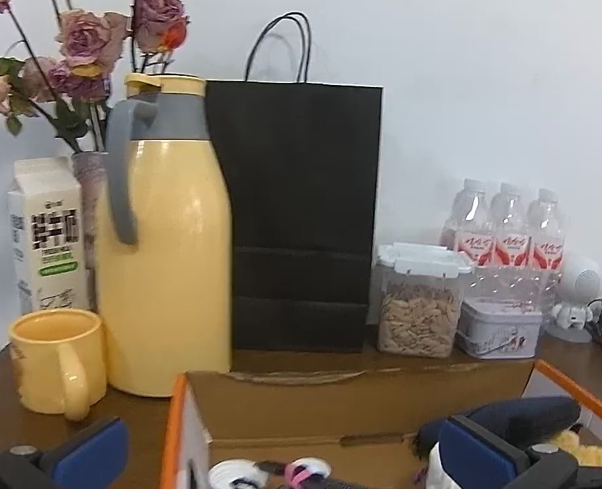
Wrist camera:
Find out if the spot at pixel (379, 282) is farther than 88 centimeters from the camera
Reply YES or NO.
NO
Could you work out the distance between the spot at pixel (434, 372) and the spot at pixel (559, 320)?
42.3 centimeters
From the camera, how far is the spot at pixel (473, 344)?
59.9 centimeters
Give the depth of the spot at pixel (279, 114) relative to the camera.
56.3 centimeters
What's the 3D distance the spot at pixel (379, 282) to the spot at pixel (312, 45)?
34.1 centimeters
depth of the spot at pixel (559, 320)
69.6 centimeters
For my depth test, please say which of the spot at pixel (434, 372) and the spot at pixel (418, 248) is the farther object.
the spot at pixel (418, 248)
What distance is there between the spot at pixel (473, 344) and the spot at pixel (279, 114)?
37.7 centimeters
